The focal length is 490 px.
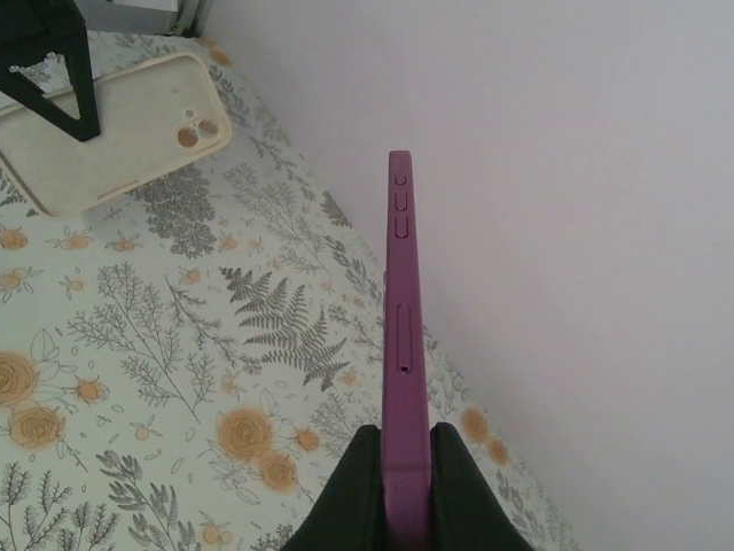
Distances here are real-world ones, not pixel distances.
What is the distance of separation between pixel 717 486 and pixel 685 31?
0.395 meters

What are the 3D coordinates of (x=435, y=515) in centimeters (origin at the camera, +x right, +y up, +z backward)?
(1.0, -3.3, -6.7)

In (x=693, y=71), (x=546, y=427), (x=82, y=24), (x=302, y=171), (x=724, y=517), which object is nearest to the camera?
(x=82, y=24)

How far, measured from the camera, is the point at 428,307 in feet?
1.939

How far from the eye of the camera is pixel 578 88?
0.410m

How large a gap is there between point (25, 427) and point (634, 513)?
54.7 centimetres

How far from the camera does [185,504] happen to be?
36.2cm

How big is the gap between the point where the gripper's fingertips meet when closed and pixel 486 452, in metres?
0.489

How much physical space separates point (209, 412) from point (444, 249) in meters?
0.295

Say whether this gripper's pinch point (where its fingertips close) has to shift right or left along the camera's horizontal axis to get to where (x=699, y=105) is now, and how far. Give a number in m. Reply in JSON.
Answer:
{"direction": "right", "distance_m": 0.245}

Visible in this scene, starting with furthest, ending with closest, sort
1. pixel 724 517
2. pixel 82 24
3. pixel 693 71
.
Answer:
pixel 724 517 → pixel 693 71 → pixel 82 24

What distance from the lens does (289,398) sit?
17.72 inches

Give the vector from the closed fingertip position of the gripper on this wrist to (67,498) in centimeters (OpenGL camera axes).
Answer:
(-20.2, -11.0, -23.5)

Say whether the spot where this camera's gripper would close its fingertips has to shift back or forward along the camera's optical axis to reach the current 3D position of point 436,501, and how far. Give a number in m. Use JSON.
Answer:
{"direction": "back", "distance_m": 0.029}

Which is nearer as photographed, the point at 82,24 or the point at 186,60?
the point at 82,24

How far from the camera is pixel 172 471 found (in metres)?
0.369

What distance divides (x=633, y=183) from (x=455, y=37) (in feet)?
0.711

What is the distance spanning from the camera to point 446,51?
48.0 centimetres

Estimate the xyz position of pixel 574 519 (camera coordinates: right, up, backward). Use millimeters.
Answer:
(236, -278, -540)

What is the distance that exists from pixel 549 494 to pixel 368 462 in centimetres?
56.7

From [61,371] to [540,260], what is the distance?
0.417 meters

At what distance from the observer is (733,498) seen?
1.380 ft

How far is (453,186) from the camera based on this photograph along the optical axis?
20.48 inches

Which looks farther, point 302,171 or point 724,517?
point 302,171

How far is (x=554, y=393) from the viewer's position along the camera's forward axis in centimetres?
51.2

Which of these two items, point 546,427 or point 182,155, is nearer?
point 182,155

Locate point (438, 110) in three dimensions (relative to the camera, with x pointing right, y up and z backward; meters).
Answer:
(0.075, 0.170, -0.505)
